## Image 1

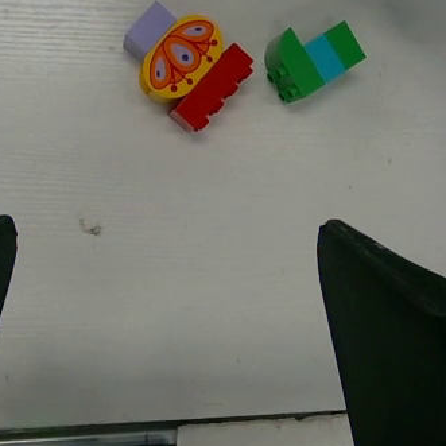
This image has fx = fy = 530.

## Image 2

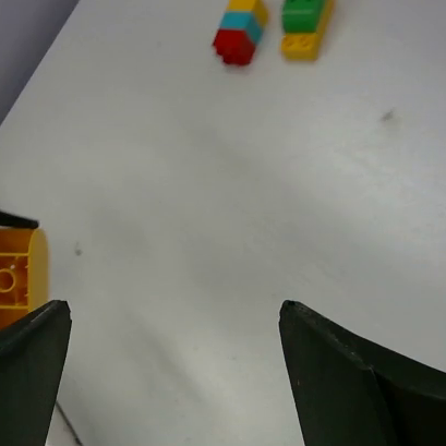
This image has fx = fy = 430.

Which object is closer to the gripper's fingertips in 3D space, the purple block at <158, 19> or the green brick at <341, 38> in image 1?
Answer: purple block
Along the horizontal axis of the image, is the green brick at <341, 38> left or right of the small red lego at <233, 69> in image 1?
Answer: right
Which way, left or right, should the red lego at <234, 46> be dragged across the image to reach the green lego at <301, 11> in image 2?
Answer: right
